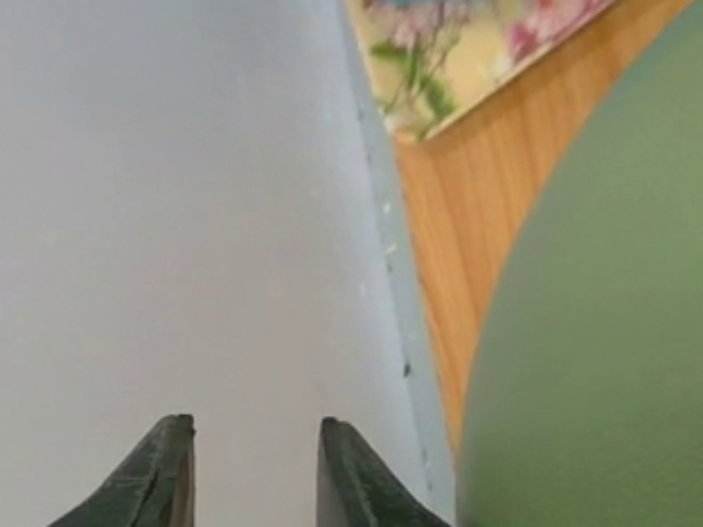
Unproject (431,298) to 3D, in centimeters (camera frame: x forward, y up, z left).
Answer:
(42.8, -1.6, -3.4)

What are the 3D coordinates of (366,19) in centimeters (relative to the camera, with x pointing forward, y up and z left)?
(44.5, 10.8, -0.5)

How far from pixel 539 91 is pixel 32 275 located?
20.5 cm

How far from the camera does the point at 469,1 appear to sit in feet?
1.314

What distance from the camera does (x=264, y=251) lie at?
437mm

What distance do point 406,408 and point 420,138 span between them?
0.125m

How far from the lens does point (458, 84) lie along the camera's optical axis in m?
0.407

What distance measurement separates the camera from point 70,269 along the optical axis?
37.3 centimetres

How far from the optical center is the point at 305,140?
468 mm

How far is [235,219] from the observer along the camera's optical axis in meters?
0.430

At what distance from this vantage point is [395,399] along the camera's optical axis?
1.504 ft

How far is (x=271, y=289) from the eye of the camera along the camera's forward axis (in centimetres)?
43.5

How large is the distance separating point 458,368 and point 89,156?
17.6cm

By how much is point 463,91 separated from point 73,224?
0.544ft

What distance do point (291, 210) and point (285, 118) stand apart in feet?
0.149

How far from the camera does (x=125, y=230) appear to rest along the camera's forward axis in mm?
394

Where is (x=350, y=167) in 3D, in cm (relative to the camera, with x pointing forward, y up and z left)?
(47.7, 4.5, 0.2)

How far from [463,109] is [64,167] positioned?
0.533 feet
